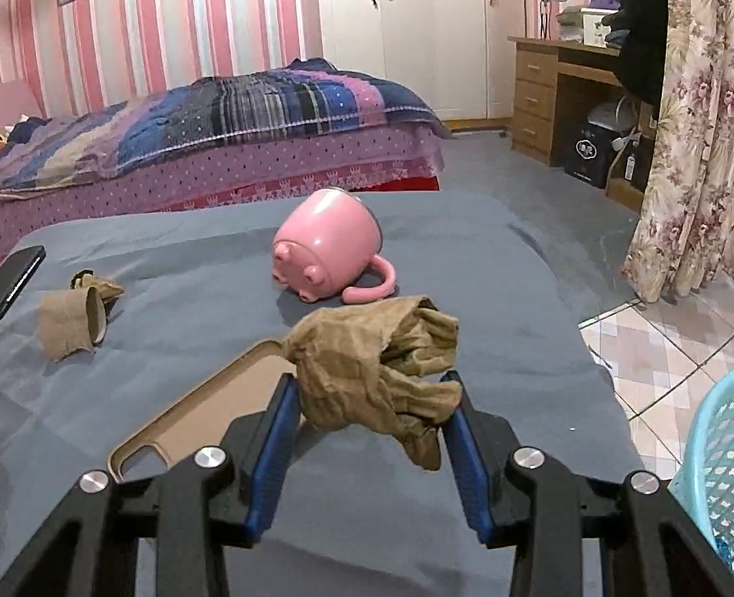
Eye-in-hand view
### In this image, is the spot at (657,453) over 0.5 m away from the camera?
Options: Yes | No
Yes

